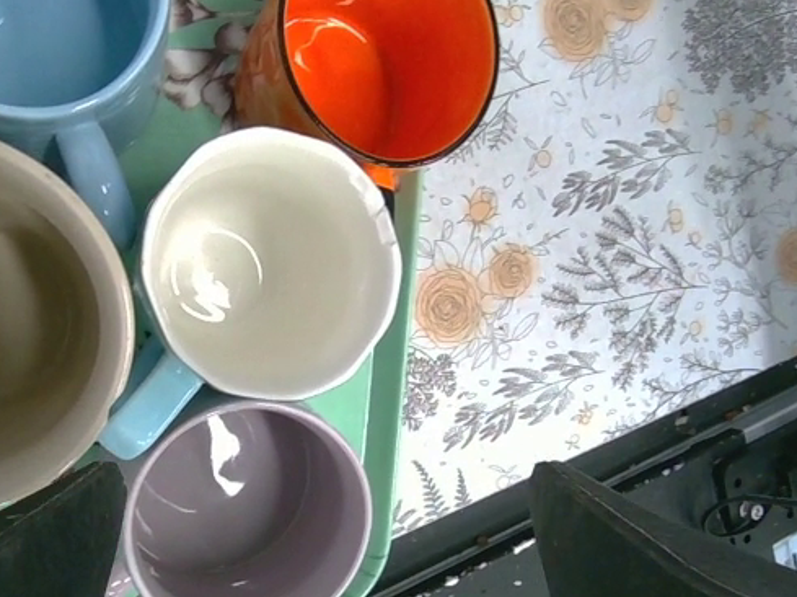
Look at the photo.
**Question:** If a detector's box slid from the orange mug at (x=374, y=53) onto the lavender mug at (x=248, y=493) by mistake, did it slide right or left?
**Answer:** Left

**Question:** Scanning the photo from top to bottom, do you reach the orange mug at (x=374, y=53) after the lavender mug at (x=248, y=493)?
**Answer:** No

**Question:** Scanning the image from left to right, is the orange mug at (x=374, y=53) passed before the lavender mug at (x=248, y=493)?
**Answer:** No

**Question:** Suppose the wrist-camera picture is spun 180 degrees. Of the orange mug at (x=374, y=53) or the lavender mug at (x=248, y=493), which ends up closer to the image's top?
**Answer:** The lavender mug

